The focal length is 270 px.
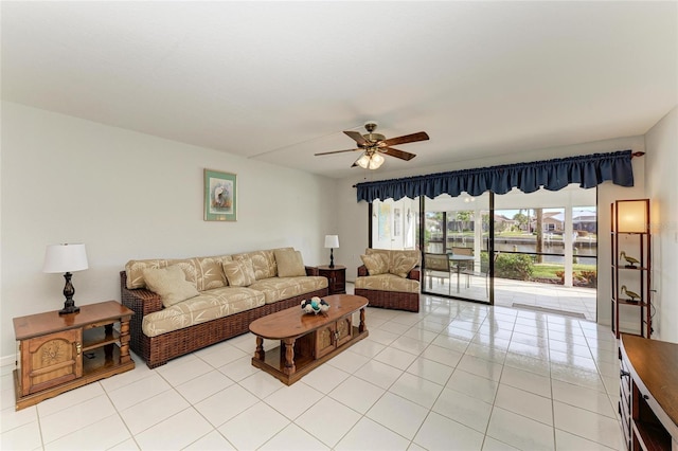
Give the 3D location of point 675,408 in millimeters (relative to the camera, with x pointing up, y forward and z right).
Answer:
(-694, 1033, 1277)

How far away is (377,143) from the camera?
277 cm

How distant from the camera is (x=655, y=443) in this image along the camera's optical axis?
1.20 meters

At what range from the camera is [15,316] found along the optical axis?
2594 millimetres

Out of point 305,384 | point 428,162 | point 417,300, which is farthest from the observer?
point 428,162

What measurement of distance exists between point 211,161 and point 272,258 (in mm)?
1789

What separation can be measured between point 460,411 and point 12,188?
14.2 ft

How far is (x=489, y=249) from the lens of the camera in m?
4.60

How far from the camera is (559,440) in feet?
5.48

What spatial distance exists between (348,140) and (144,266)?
2.86 metres

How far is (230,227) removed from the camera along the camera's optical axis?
14.4 feet

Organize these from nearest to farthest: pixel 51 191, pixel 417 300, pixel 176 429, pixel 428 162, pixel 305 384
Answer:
pixel 176 429 < pixel 305 384 < pixel 51 191 < pixel 417 300 < pixel 428 162

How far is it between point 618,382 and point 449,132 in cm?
284

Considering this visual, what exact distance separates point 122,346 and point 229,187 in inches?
99.0

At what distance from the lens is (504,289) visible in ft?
18.7

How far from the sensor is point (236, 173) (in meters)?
4.43

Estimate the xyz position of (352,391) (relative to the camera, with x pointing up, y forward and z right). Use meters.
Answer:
(-1.33, 2.18, 0.11)

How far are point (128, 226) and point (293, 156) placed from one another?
2.43 meters

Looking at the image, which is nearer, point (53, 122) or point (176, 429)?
point (176, 429)

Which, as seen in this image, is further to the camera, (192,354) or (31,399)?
(192,354)

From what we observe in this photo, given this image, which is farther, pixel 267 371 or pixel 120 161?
pixel 120 161

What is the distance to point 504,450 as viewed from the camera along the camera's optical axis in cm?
160

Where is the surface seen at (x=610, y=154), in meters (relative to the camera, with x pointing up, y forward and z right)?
(0.92, 3.51, 3.50)
